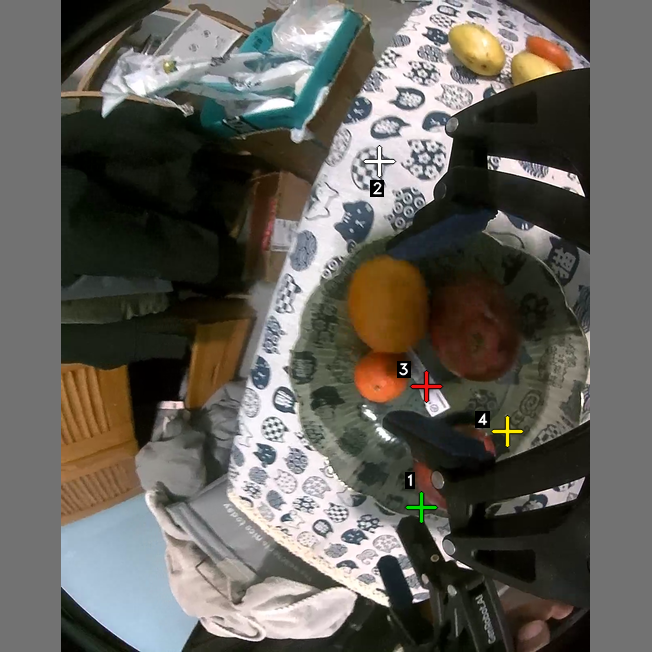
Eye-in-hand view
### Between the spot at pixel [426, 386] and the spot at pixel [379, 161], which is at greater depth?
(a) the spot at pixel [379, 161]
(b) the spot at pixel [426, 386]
b

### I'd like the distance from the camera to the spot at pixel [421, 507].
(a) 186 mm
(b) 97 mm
a

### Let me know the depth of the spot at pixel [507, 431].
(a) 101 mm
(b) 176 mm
b

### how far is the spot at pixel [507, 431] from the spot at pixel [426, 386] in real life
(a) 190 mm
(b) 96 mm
b

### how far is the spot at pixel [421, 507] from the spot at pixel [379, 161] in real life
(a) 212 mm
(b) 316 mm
b

